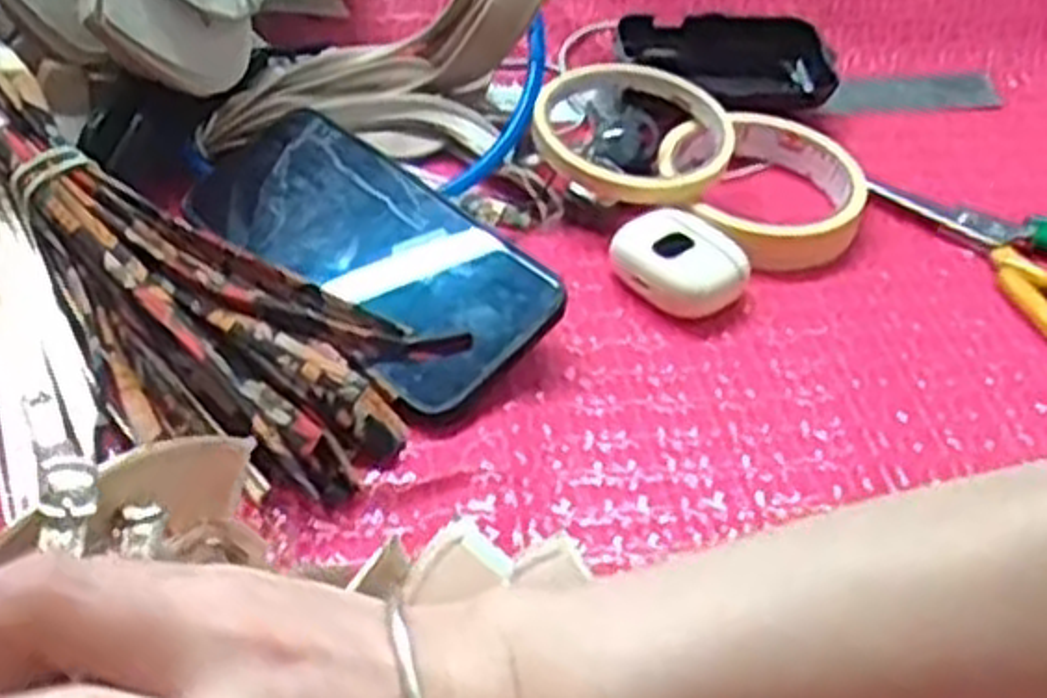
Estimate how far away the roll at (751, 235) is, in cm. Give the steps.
Edge pixels: (659, 173), (865, 174)
Actual span ≈ 9.1 cm
Apparent span = √((865 - 659)² + (174 - 173)²) = 206 px
Focal length ≈ 1220 px
Distance = focal length · actual span / apparent span = 1220 · 9.1 / 206 = 53.9 cm
